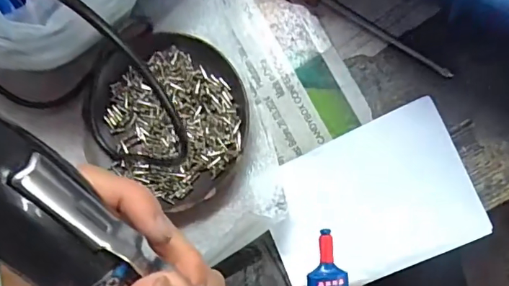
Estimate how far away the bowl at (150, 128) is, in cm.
31.8
